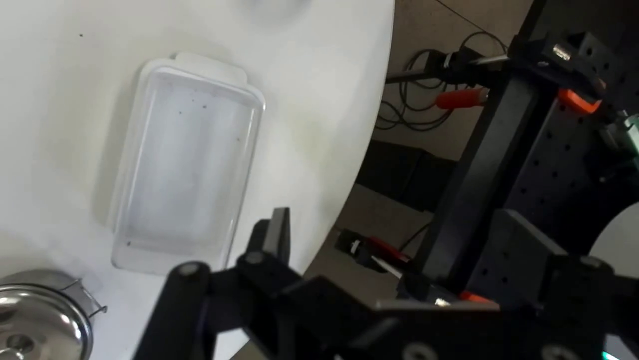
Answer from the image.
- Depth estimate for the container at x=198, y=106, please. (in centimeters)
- 31.7 cm
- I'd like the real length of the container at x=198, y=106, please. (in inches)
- 7.6 in
